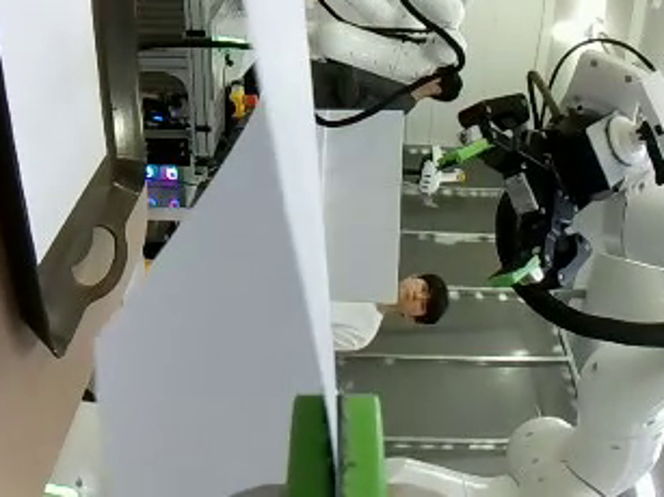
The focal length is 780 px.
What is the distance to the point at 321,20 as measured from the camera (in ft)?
7.090

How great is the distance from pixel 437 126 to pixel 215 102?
3.051m

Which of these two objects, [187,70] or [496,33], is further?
[496,33]

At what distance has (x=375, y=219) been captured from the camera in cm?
242.3

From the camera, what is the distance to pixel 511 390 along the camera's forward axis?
4.508m

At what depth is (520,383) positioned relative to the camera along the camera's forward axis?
455.0 cm

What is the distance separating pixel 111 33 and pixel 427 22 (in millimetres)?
1581

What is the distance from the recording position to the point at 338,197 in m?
2.393

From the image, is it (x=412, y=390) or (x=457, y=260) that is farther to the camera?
(x=457, y=260)

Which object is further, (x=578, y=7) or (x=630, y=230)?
(x=578, y=7)

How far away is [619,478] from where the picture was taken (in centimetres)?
85.9

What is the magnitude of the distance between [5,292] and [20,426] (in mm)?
111

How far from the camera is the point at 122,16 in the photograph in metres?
0.677

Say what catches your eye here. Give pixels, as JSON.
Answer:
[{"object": "held sheet", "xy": [197, 366]}]

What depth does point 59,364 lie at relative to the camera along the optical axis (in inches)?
25.18

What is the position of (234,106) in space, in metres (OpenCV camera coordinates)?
(-0.309, -0.448, 2.434)

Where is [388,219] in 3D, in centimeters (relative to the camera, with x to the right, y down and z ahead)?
(17.5, -9.0, 242.9)

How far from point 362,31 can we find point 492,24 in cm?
306.9
